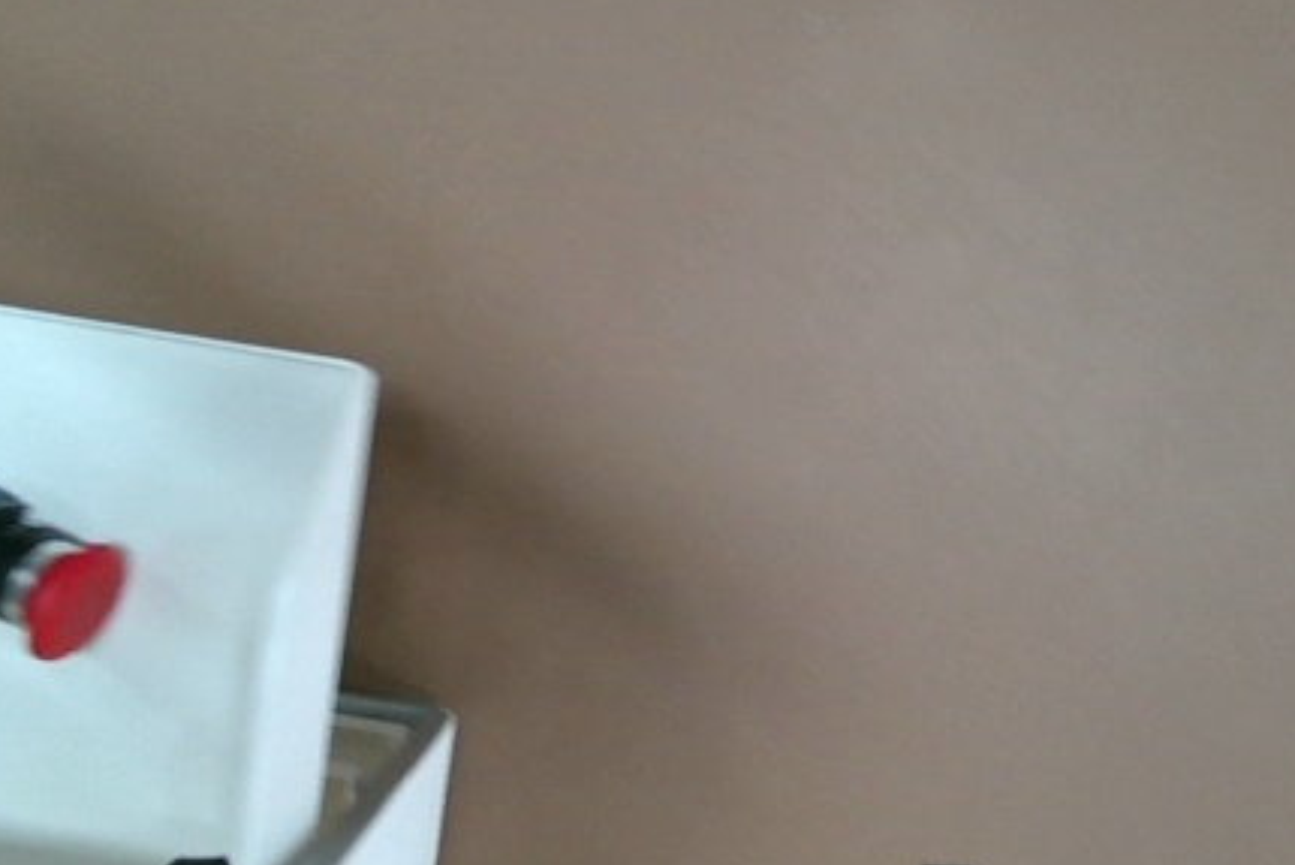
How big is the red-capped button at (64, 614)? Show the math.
Actual size ≈ 3.6 cm
Edge pixels: (42, 659), (99, 546)
Size in the image = √((99 − 42)² + (659 − 546)²) = 127 px
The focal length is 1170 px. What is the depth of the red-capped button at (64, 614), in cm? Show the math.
Depth = focal length × actual size ÷ size in the image = 1170 × 3.6 ÷ 127 = 33.2 cm
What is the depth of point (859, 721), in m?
0.505
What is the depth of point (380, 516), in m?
0.512
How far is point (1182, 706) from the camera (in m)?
0.493
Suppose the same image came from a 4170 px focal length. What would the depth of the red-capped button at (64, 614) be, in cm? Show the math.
Depth = focal length × actual size ÷ size in the image = 4170 × 3.6 ÷ 127 = 118.2 cm
